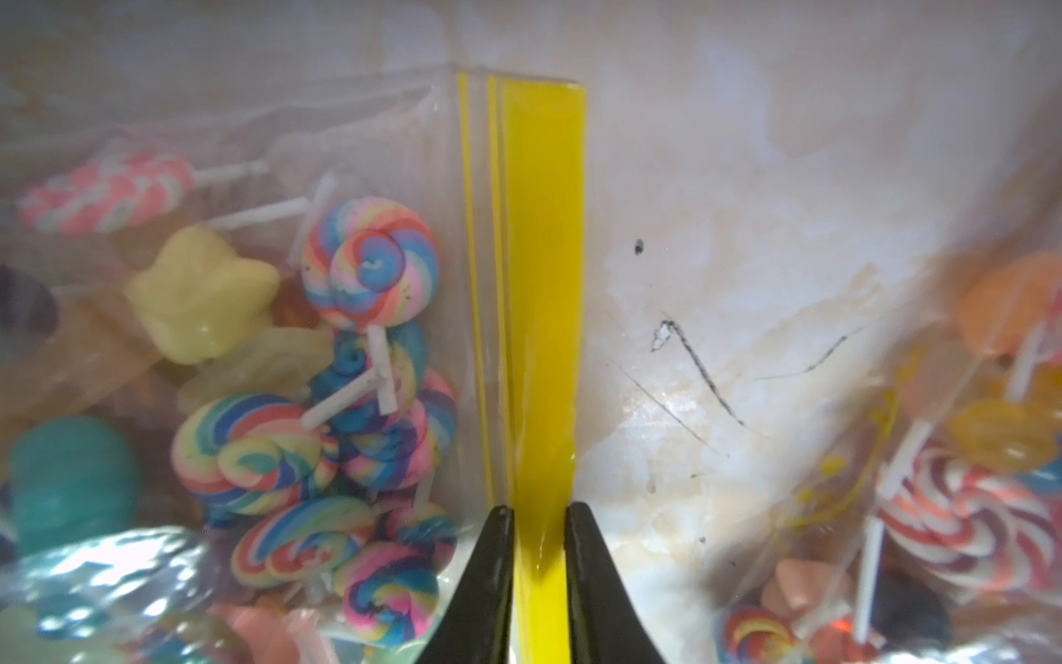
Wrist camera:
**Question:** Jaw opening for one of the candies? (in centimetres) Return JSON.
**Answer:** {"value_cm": 2.7}

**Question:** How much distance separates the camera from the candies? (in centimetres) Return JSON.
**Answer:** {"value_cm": 7.4}

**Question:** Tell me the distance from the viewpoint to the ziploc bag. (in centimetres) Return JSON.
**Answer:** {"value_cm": 7.2}

